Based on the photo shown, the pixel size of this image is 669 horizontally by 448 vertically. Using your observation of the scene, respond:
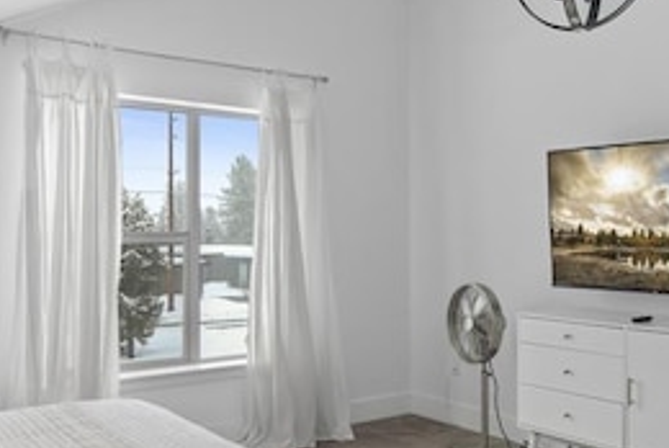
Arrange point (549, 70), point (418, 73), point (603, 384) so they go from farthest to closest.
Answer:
point (418, 73)
point (549, 70)
point (603, 384)

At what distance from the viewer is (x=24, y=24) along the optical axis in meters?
4.13

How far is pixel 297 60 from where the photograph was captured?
500cm

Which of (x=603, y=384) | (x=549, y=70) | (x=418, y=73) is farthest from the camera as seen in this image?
(x=418, y=73)

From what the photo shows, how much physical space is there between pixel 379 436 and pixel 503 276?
119 centimetres

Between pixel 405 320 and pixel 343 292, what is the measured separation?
1.70ft

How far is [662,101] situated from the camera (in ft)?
12.8

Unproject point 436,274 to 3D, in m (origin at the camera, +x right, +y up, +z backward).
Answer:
(0.66, -0.32, -5.25)

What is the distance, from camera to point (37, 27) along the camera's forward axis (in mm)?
4170

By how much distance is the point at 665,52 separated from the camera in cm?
389

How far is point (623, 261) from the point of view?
154 inches

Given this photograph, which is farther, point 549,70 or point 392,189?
point 392,189

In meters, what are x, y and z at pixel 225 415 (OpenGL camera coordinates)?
(-0.60, -1.08, -4.78)

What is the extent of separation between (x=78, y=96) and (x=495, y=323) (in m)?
2.44

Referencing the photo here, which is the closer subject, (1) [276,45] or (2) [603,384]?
(2) [603,384]

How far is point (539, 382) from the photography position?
398cm

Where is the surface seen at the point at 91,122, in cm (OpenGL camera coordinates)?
(-118, 50, -422)

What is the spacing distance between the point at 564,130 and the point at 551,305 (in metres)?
0.95

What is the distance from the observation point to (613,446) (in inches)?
142

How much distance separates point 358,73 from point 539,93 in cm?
122

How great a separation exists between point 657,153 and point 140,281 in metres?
2.78

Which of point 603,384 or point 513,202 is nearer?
point 603,384

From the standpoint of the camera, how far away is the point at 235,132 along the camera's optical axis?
16.2 ft
